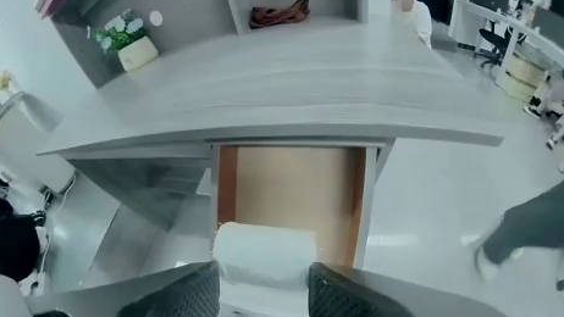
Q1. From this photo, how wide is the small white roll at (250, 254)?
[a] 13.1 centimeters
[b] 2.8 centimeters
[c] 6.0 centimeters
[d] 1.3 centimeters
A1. b

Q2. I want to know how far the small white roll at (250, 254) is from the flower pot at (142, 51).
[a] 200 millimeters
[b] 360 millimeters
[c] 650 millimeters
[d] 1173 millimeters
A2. c

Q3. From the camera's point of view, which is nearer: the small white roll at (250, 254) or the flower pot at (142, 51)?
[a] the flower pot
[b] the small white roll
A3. b

